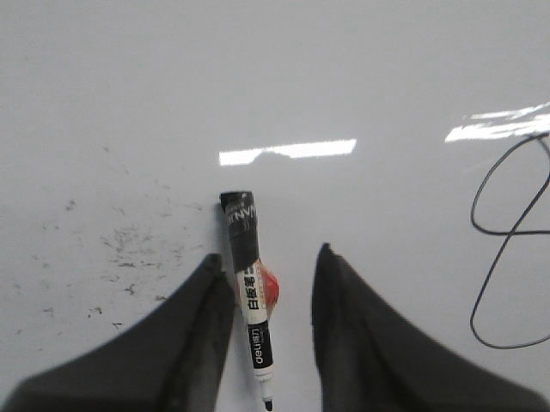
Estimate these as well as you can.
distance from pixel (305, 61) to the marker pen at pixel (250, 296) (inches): 7
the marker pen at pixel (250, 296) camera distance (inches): 11
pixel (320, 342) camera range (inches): 4
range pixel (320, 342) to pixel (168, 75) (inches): 9
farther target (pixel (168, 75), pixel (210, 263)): pixel (168, 75)
